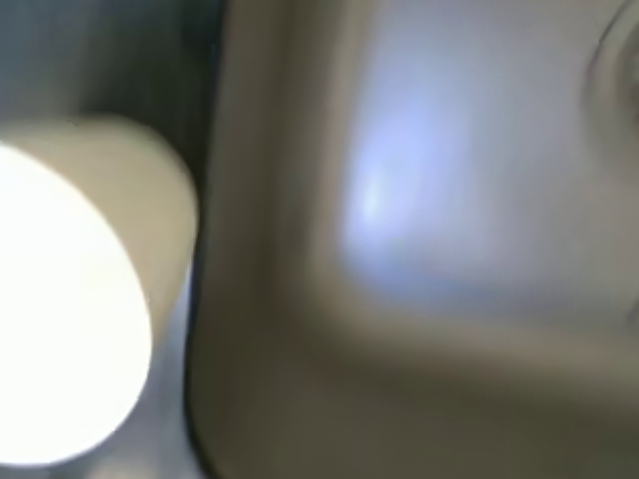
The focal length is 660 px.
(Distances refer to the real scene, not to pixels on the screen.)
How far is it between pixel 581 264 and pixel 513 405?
0.050 meters

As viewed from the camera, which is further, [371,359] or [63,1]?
[371,359]

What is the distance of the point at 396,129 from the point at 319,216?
34mm

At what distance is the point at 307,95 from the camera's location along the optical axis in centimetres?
19.7

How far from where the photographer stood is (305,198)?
0.683ft

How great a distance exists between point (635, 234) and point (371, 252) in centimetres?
7.5

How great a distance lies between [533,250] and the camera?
0.212 meters

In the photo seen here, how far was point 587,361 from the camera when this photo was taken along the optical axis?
8.83 inches

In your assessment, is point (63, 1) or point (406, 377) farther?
point (406, 377)

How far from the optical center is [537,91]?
0.196 m

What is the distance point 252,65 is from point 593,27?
9.0 centimetres

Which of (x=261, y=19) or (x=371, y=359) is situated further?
(x=371, y=359)

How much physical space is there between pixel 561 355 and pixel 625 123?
0.073 meters

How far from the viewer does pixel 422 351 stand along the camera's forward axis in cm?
22.4

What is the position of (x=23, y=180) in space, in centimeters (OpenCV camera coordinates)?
(-5.2, -1.1, 10.9)

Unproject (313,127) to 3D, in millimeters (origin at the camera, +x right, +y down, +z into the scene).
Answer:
(-3, -33, 201)

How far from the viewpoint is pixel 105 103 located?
19.6 cm

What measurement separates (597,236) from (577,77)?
47 mm

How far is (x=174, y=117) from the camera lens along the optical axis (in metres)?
0.197

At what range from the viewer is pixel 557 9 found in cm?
18.9

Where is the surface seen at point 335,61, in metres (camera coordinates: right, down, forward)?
(0.004, -0.050, 0.195)
